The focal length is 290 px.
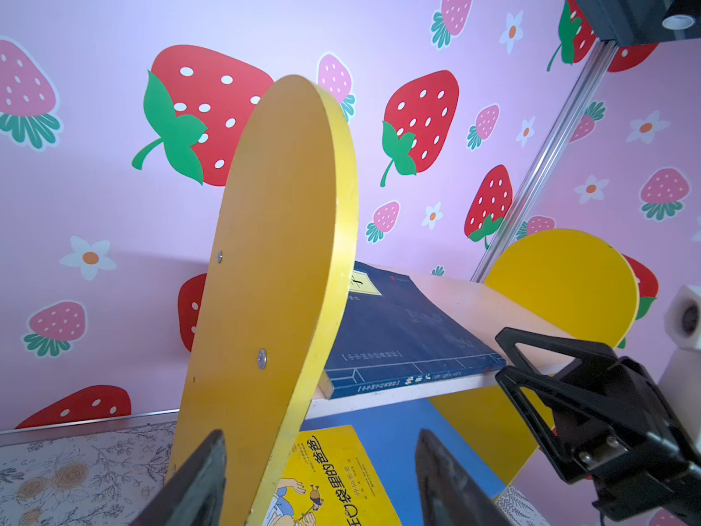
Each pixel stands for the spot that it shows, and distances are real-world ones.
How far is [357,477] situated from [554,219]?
0.753 metres

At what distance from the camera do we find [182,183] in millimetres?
418

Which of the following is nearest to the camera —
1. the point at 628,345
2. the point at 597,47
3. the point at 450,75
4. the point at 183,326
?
the point at 183,326

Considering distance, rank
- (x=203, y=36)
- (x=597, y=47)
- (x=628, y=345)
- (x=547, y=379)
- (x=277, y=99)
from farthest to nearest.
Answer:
(x=597, y=47)
(x=628, y=345)
(x=203, y=36)
(x=547, y=379)
(x=277, y=99)

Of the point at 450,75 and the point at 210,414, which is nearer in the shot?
the point at 210,414

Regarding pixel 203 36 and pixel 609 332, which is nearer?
pixel 203 36

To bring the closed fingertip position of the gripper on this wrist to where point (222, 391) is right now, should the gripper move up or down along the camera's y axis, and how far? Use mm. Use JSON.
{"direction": "down", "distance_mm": 37}

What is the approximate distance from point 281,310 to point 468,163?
2.223ft

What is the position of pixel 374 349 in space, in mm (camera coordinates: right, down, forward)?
(15, 53, 191)

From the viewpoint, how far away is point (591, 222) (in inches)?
29.14

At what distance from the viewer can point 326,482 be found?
338mm

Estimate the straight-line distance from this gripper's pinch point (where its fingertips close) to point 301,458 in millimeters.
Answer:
312

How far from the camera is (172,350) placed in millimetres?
506

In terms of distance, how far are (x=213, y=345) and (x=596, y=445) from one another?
0.943 feet

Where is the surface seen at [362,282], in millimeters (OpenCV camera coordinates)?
(10, 18, 285)

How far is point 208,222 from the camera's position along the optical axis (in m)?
0.459

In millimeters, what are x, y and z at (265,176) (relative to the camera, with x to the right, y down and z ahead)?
(-57, -52, 190)

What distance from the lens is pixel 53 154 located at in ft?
1.082

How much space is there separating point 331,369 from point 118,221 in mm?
413

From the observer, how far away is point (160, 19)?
0.342 m

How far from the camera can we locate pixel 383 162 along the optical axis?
0.591 m

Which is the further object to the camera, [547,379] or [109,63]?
[109,63]

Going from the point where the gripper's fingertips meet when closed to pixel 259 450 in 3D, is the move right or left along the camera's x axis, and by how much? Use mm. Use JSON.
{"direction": "left", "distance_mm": 40}

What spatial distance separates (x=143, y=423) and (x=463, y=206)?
81.8cm

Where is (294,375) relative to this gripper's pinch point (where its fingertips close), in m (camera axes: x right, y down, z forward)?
(-0.017, -0.006, 0.041)

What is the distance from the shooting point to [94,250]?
1.274ft

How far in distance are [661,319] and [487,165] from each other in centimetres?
44.2
